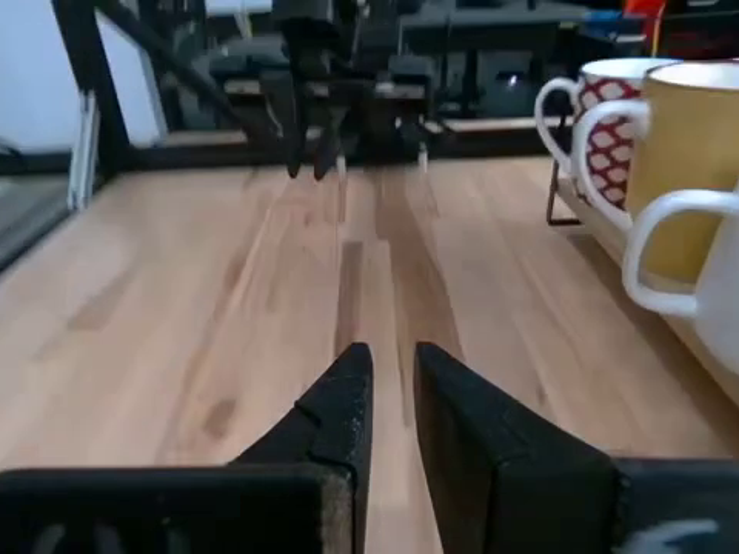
The estimated depth of the spot at pixel (x=341, y=299) from the camera is 40.0 centimeters.
Going straight from the spot at pixel (x=117, y=273) to the spot at pixel (x=196, y=493) covers 46.7 centimeters.
Seen from the camera, the spot at pixel (x=618, y=371) lies at a depth of 32.2 centimeters.
Relative to the camera, the spot at pixel (x=196, y=493) sits at a depth of 3.5 centimeters.
The spot at pixel (x=451, y=465) sits 7.8 centimeters from the camera.
